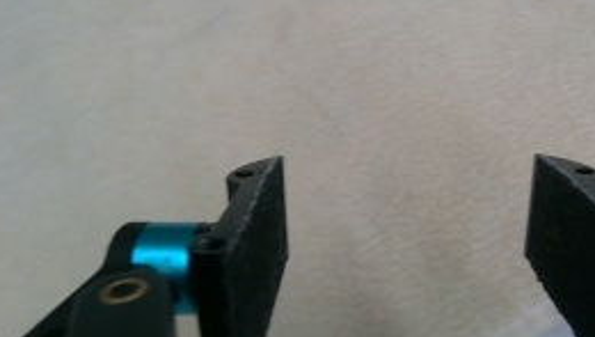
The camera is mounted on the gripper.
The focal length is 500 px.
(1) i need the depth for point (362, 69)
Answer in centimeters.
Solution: 19.4 centimeters.
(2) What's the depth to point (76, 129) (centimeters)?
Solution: Approximately 19.6 centimeters.
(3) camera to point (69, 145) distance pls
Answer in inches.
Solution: Estimated at 7.6 inches.
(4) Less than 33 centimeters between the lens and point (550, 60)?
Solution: Yes
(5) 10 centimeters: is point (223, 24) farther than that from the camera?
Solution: Yes
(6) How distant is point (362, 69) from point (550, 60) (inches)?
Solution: The distance is about 2.9 inches.
